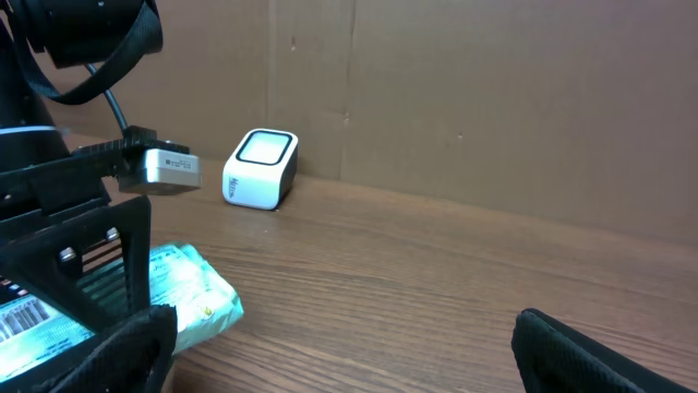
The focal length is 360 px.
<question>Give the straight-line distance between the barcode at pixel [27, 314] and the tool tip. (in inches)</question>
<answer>My estimate: 7.3 inches.</answer>
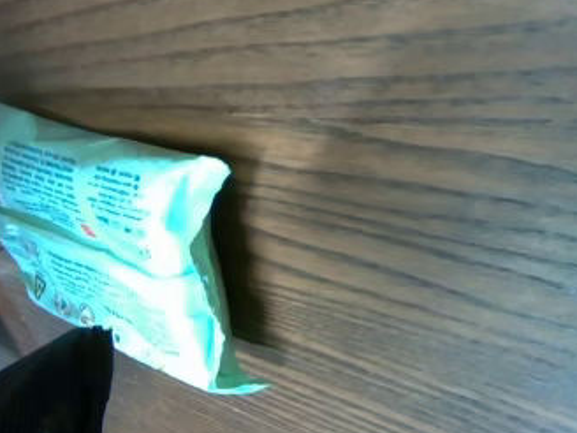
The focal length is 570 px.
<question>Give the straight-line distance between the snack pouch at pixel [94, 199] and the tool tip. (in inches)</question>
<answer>My estimate: 3.6 inches.</answer>
